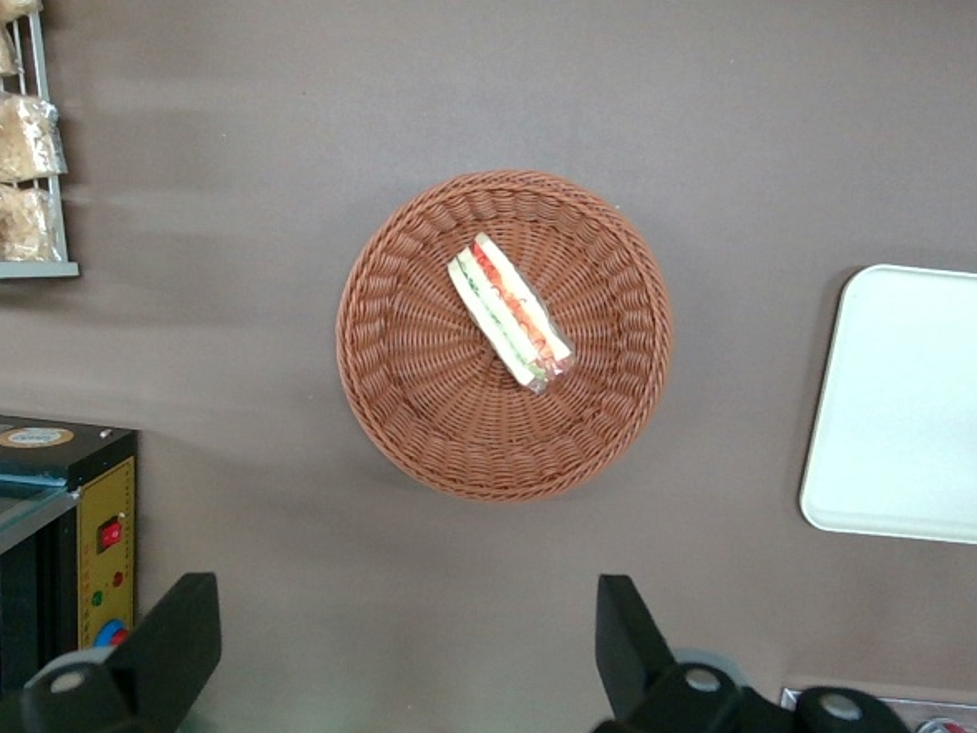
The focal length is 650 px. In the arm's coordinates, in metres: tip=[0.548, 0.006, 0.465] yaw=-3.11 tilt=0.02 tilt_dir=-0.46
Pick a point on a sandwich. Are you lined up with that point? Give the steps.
Sandwich: pixel (506, 312)
Going straight down, the gripper lands at: (454, 359)
Gap right in the picture ≈ 0.045 m
Gap up in the picture ≈ 0.048 m
Picture right, in the arm's axes = (cos(yaw), sin(yaw)) = (cos(-3.11), sin(-3.11)) = (-1.000, -0.032)
Picture up, in the arm's axes = (-sin(yaw), cos(yaw)) = (0.032, -1.000)
Move = gap right × picture right + gap up × picture up = 0.045 × (-1.000, -0.032) + 0.048 × (0.032, -1.000) = (-0.043, -0.049) m
Goal = tip + move = (0.548, 0.006) + (-0.043, -0.049) = (0.505, -0.043) m
Distance to move = √((-0.043)² + (-0.049)²) = 0.065 m
Lined up (within 0.02 m)? 0.065 ≥ 0.02, so no
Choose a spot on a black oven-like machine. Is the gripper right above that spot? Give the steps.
Black oven-like machine: pixel (25, 521)
Going straight down, the gripper lands at: (454, 359)
Gap right in the picture ≈ -0.317 m
Gap up in the picture ≈ -0.098 m
Picture right, in the arm's axes = (cos(yaw), sin(yaw)) = (cos(-3.11), sin(-3.11)) = (-1.000, -0.032)
Picture up, in the arm's axes = (-sin(yaw), cos(yaw)) = (0.032, -1.000)
Move = gap right × picture right + gap up × picture up = -0.317 × (-1.000, -0.032) + (-0.098) × (0.032, -1.000) = (0.314, 0.108) m
Goal = tip + move = (0.548, 0.006) + (0.314, 0.108) = (0.862, 0.114) m
Distance to move = √(0.314² + 0.108²) = 0.332 m
Lined up (within 0.02 m)? 0.332 ≥ 0.02, so no
